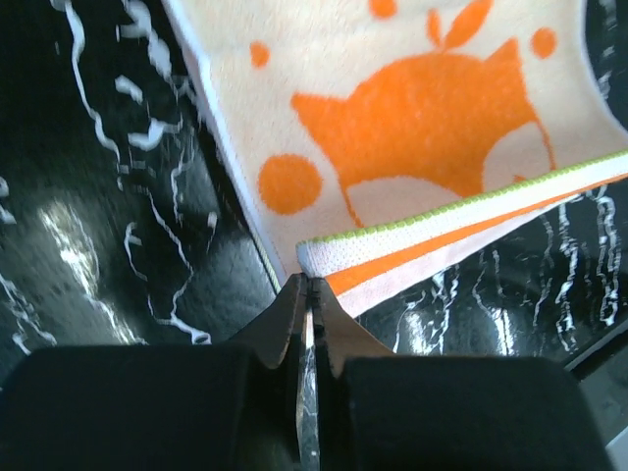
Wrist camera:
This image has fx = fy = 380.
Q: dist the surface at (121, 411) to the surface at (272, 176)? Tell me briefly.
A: Close to 6.4 in.
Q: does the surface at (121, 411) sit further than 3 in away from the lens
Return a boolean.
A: false
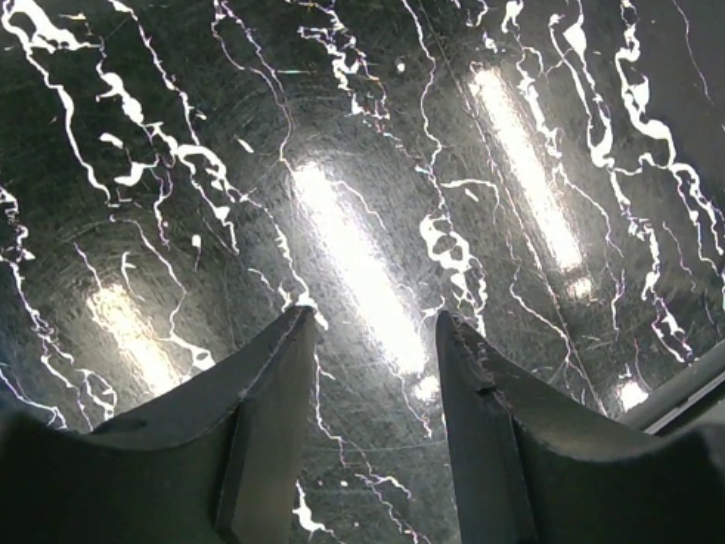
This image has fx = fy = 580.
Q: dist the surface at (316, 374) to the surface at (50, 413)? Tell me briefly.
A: Close to 5.7 in.
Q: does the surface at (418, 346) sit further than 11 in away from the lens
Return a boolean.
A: true
